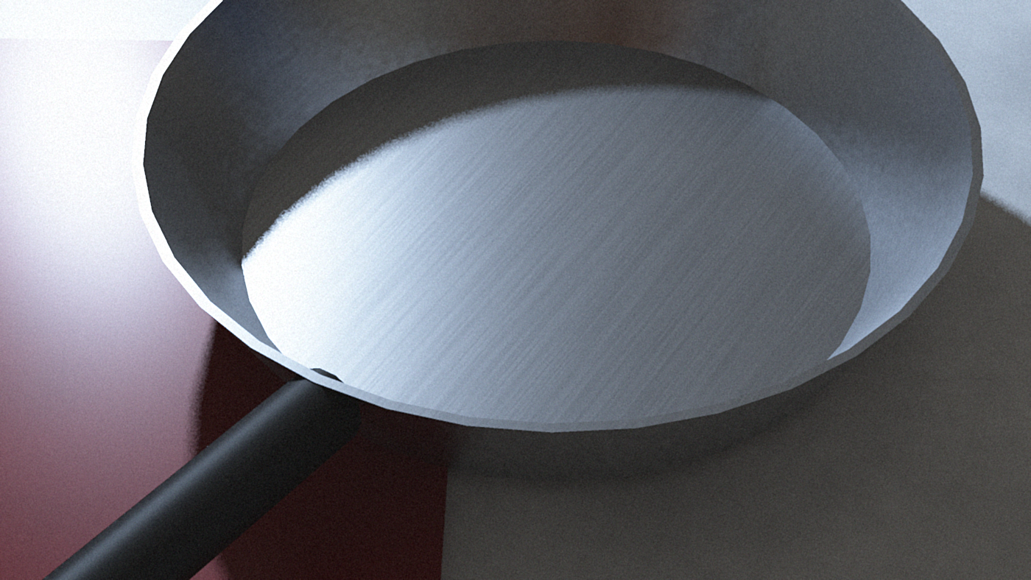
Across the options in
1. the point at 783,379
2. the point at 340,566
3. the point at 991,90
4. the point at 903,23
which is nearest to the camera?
the point at 340,566

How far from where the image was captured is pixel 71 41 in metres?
0.75

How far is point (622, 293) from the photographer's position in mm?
653

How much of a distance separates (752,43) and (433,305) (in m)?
0.15

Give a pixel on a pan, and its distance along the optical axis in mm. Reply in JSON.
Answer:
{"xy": [535, 230], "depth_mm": 673}

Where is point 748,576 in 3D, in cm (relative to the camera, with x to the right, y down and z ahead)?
(6.0, 7.4, 58.5)

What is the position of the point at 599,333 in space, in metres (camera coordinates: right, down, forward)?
(0.024, 0.012, 0.641)

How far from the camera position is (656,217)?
0.68 meters

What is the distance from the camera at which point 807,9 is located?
27.87 inches

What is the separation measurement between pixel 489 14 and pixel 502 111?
0.04 meters

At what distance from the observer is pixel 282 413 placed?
0.56m

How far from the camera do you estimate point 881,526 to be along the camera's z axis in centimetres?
59.8

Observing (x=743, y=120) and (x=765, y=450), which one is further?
(x=743, y=120)

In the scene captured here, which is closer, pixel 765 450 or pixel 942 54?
pixel 765 450

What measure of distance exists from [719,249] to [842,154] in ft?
0.19

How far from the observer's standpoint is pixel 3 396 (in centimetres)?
63.0

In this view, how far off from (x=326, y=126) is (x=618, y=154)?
9.2 cm

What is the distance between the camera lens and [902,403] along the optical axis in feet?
2.07
